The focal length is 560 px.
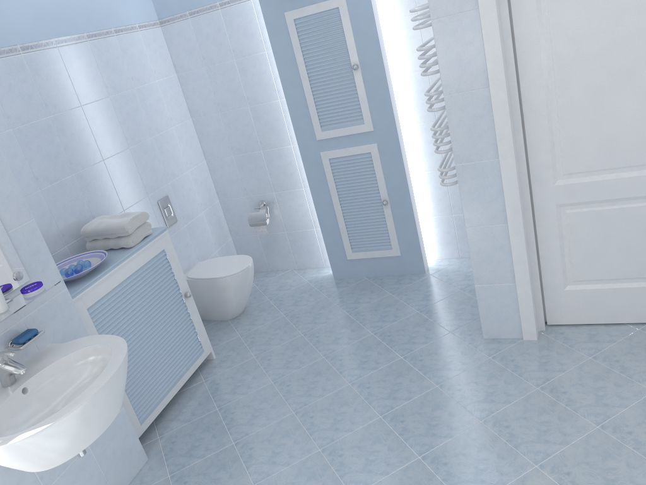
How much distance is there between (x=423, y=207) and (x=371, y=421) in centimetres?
173

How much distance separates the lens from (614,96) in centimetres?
244

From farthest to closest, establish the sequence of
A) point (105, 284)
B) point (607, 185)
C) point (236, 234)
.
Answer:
point (236, 234) → point (105, 284) → point (607, 185)

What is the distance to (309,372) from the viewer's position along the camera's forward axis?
3.17m

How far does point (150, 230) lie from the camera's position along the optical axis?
10.4ft

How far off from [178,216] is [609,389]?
9.46 ft

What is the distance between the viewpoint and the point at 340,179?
3818 mm

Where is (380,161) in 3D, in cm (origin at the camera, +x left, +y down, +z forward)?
(-38, -53, 367)

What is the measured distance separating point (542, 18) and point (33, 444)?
254cm

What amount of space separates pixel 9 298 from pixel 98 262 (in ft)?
2.23

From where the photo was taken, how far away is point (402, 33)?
3464 millimetres

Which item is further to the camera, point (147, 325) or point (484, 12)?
point (147, 325)

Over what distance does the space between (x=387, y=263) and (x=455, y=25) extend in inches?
75.0

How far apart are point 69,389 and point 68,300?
436mm

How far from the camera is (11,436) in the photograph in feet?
5.88

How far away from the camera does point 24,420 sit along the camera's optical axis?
2038 millimetres

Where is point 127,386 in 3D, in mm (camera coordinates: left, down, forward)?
(1005, 740, 2871)

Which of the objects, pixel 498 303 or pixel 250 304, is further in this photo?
pixel 250 304

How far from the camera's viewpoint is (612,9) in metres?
2.30

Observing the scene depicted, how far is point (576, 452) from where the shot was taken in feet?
7.29

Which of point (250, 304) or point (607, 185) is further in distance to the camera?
point (250, 304)

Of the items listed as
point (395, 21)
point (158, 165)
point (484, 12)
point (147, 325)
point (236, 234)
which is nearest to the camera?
point (484, 12)

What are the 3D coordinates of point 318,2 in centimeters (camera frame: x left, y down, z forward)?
(3, -144, 336)
